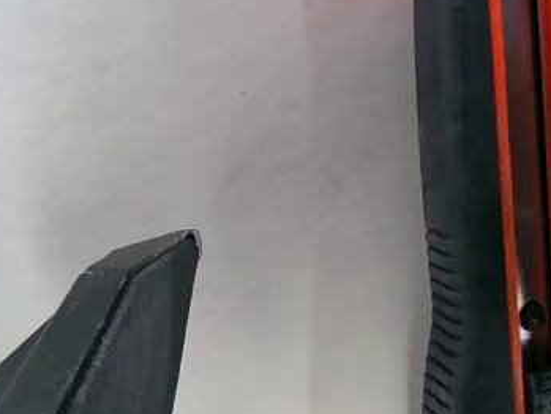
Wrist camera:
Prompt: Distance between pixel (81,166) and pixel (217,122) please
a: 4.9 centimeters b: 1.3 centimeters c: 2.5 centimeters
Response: c

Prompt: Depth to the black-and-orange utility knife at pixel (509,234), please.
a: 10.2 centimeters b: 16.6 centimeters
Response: a

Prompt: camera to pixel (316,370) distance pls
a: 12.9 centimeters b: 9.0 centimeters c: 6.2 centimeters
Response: a

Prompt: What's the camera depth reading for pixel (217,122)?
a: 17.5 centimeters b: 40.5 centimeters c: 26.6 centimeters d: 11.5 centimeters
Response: d

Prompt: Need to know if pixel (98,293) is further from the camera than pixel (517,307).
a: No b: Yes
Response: a

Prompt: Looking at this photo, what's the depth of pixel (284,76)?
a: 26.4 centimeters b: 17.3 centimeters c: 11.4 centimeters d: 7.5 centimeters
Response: c

